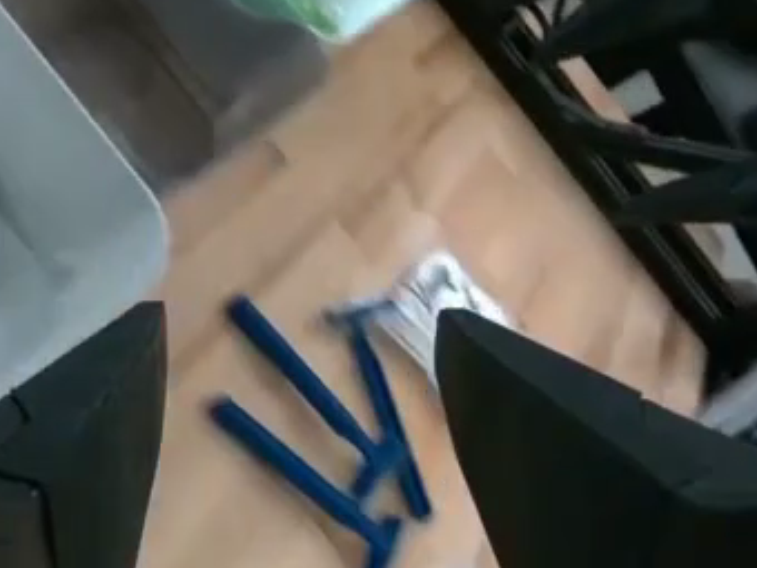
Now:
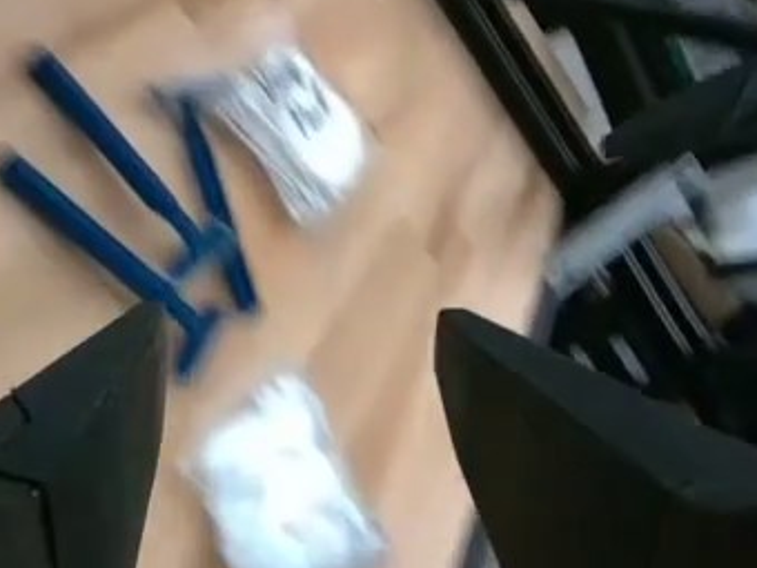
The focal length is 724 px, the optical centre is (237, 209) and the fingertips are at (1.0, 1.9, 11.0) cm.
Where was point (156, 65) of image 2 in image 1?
[328, 289]
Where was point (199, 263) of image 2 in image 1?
[378, 478]
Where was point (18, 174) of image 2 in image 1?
[226, 411]
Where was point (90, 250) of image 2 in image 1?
[288, 476]
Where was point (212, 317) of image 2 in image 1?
[393, 529]
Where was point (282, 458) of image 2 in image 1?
out of view
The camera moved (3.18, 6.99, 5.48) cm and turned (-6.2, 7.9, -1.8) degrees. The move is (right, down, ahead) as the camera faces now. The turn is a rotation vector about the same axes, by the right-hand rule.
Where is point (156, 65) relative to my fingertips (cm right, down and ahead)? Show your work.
Match in image 1: (328, 289)
Lens distortion: small
With the camera's turn undone = (328, 289) rotated by (6.2, -7.9, 1.8) degrees = (226, 211)
Shift in y = 211 - 65 = 146 px
Pixels from centre = 211 - 209 = 2 px
Depth = (focal length * move down - pixels from centre * move ahead) / shift = (724 * 6.99 - 2 * 5.48) / 146 = (5060.76 - 10.96) / 146 = 5049.8 / 146 = 34.6 cm
Right of the camera = (x - centre x) * depth / focal length = (156 - 237) * 34.6 / 724 = -3.9 cm
Down from the camera = (y - centre y) * depth / focal length = (65 - 209) * 34.6 / 724 = -6.9 cm
From the fingertips = (right, down, depth) - fingertips = (-3.9, -6.9, 34.6) - (1.0, 1.9, 11.0) = (-4.9, -8.8, 23.6) cm
If I closed now, would that point be between the fingertips? no
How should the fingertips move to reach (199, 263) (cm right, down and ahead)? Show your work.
Match in image 1: (378, 478)
Lens distortion: small
With the camera's turn undone = (378, 478) rotated by (6.2, -7.9, 1.8) degrees = (267, 391)
Shift in y = 391 - 263 = 128 px
Pixels from centre = 391 - 209 = 182 px
Depth = (focal length * move down - pixels from centre * move ahead) / shift = (724 * 6.99 - 182 * 5.48) / 128 = (5060.76 - 997.36) / 128 = 4063.4 / 128 = 31.7 cm
Right of the camera = (x - centre x) * depth / focal length = (199 - 237) * 31.7 / 724 = -1.7 cm
Down from the camera = (y - centre y) * depth / focal length = (263 - 209) * 31.7 / 724 = 2.4 cm
From the fingertips = (right, down, depth) - fingertips = (-1.7, 2.4, 31.7) - (1.0, 1.9, 11.0) = (-2.7, 0.5, 20.7) cm
If I closed now, would that point be between the fingertips? no
